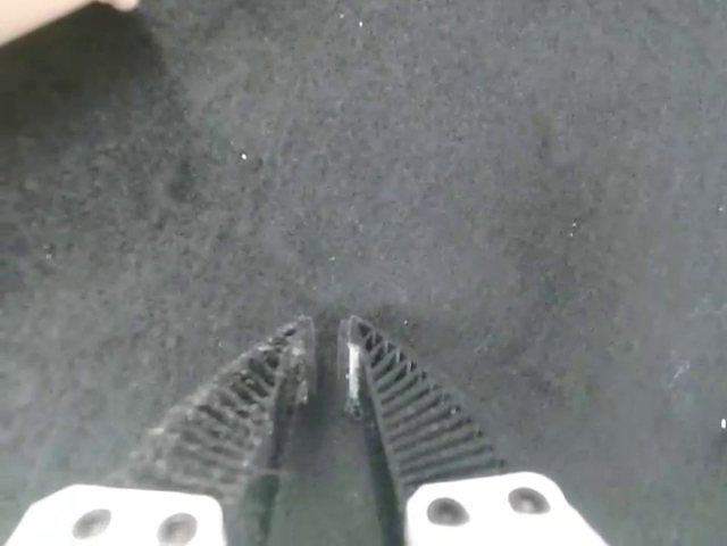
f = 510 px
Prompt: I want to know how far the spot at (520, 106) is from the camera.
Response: Around 15.1 cm.

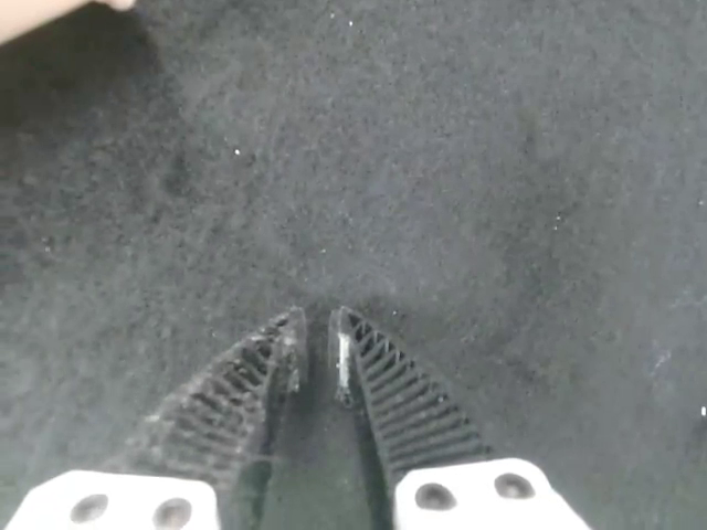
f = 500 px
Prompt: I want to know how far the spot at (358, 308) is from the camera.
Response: Around 13.8 cm.

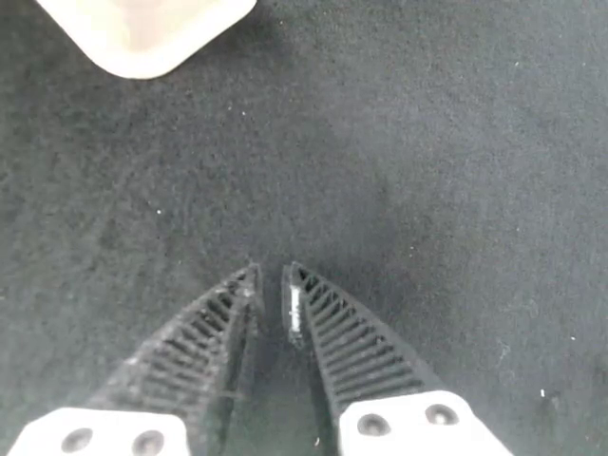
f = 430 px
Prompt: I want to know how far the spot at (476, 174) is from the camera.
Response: Around 19.3 cm.

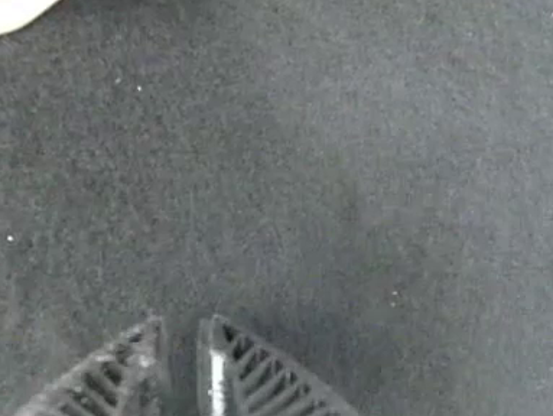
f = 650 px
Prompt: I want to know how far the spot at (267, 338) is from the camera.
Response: Around 15.9 cm.

